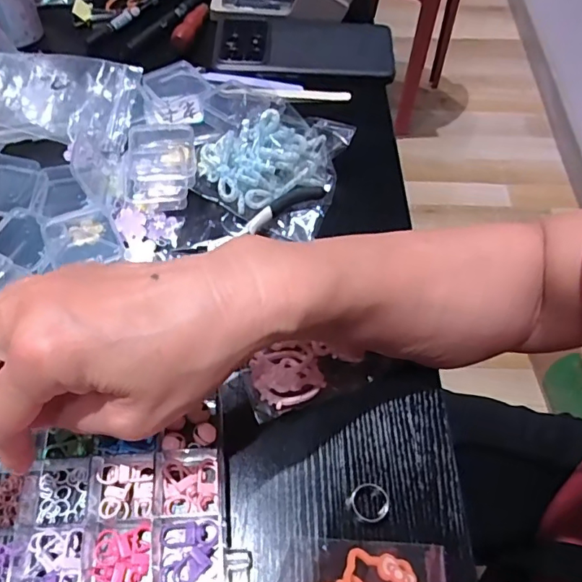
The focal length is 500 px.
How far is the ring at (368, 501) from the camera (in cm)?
27.0
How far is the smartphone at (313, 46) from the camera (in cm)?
44.9
